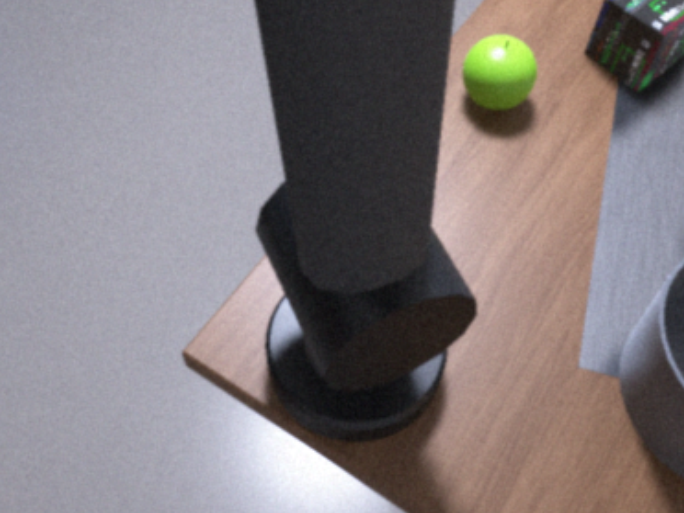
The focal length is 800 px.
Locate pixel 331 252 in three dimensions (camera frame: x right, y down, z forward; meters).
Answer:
(-0.005, -0.002, 0.423)

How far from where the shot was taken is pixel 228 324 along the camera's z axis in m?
0.644

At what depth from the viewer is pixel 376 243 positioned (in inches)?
16.07

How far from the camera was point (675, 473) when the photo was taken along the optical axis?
0.589 meters

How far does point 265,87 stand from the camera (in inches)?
68.01

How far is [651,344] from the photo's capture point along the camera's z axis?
55.9 cm

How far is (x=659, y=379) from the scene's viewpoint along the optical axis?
0.551 m

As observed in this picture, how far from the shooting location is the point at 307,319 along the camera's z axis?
1.574 feet

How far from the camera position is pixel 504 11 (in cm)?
84.7

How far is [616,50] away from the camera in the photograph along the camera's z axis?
779 mm
